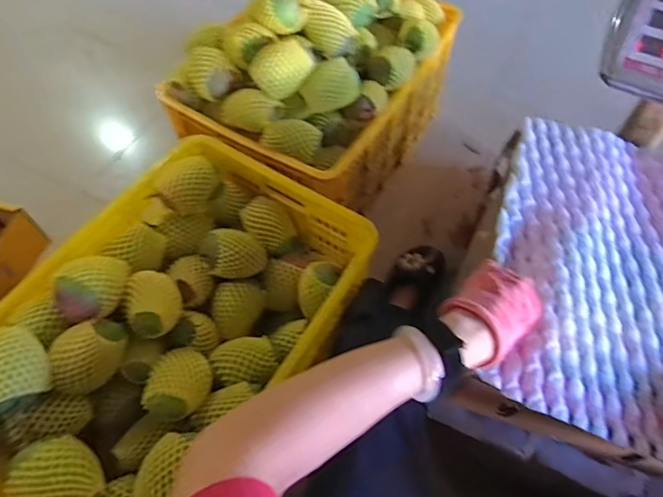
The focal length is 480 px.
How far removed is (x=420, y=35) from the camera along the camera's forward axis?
0.91m

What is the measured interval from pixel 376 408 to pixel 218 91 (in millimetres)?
689

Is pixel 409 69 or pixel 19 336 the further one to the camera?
pixel 409 69

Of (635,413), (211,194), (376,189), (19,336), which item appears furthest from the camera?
(376,189)

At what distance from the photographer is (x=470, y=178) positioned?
1132 millimetres

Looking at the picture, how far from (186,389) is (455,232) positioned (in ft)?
2.31

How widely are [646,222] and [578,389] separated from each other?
25.2 centimetres

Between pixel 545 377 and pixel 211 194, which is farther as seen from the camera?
pixel 211 194

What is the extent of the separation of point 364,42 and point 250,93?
0.24 m

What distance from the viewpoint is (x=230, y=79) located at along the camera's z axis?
34.56 inches

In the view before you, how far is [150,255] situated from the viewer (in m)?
0.79

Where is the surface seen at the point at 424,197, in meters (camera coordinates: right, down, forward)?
(0.221, -0.121, 1.117)

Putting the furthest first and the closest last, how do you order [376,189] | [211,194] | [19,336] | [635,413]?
1. [376,189]
2. [211,194]
3. [19,336]
4. [635,413]

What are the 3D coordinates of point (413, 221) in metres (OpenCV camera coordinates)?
(0.196, -0.064, 1.127)

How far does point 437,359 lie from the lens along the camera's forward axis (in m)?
0.39

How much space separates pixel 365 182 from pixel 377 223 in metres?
0.14

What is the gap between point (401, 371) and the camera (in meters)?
0.38

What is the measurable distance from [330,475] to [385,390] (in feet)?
0.46

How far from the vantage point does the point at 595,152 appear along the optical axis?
2.086ft

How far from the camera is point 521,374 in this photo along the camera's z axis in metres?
0.48

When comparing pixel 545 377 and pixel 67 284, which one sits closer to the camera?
pixel 545 377

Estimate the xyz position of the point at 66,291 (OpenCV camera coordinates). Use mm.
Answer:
(-359, 58, 680)

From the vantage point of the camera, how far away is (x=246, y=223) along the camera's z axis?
2.843 ft
